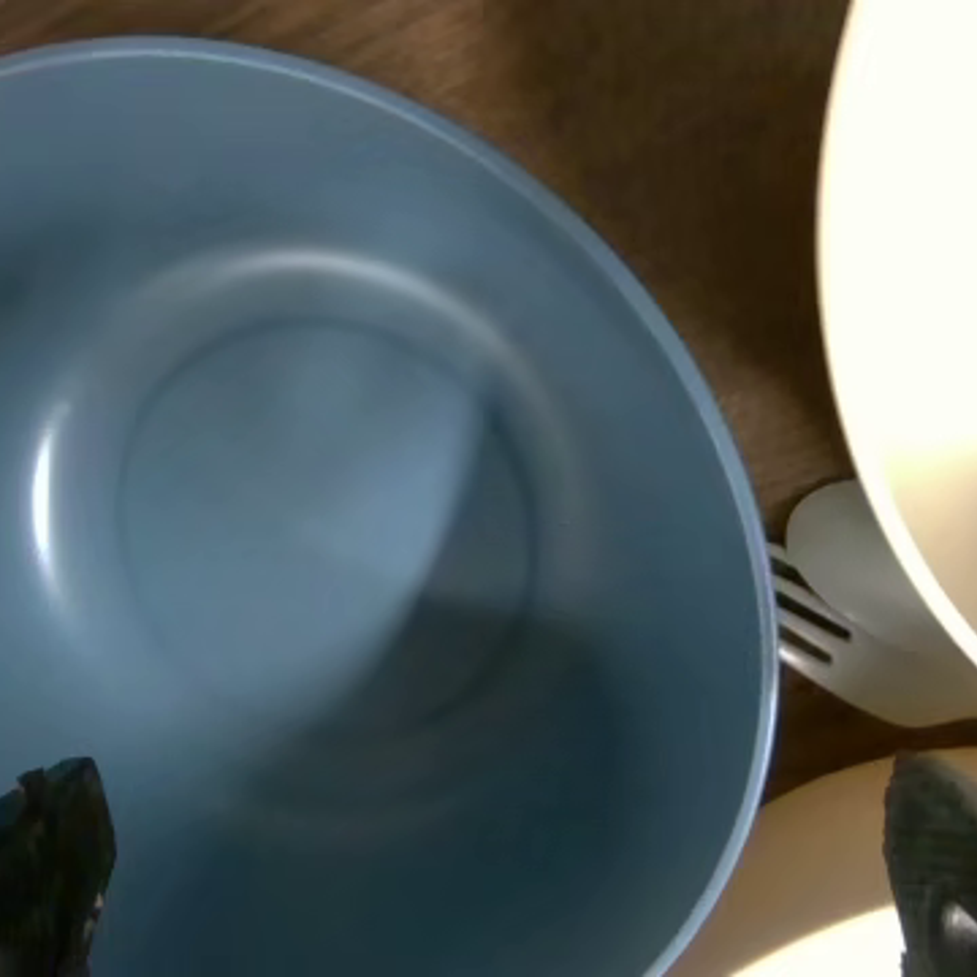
the blue bowl seen at (215, 484) offset from fingertips along pointing direction: 10.0 cm
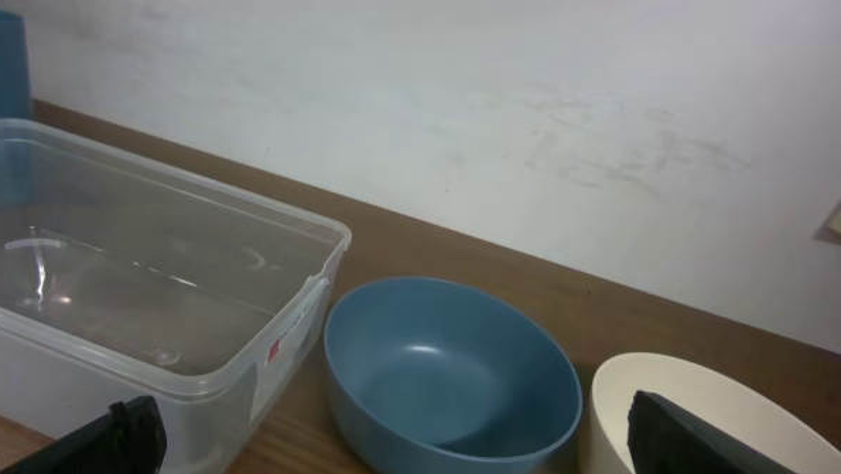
the container seen at (136, 283) offset from fingertips along pointing direction: 26.9 cm
